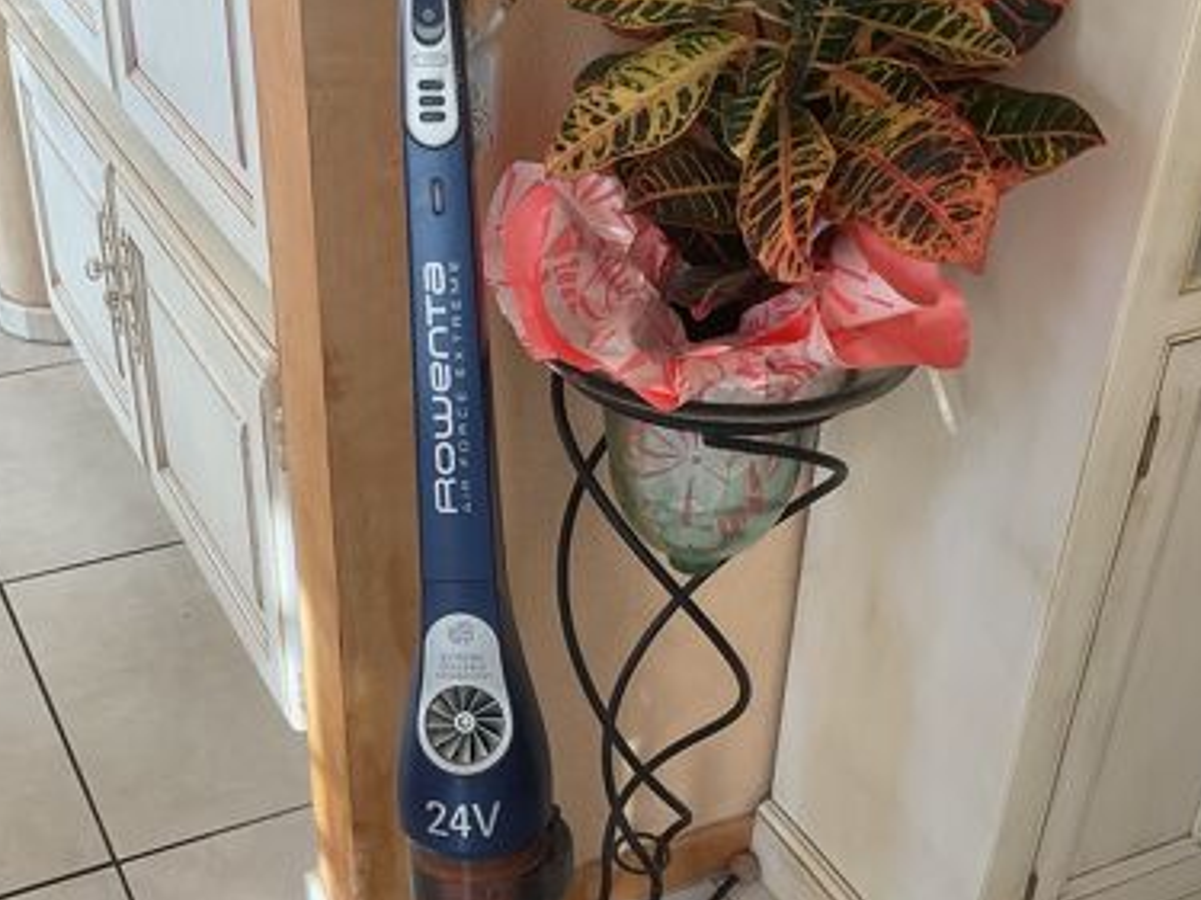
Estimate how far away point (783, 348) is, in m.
1.182
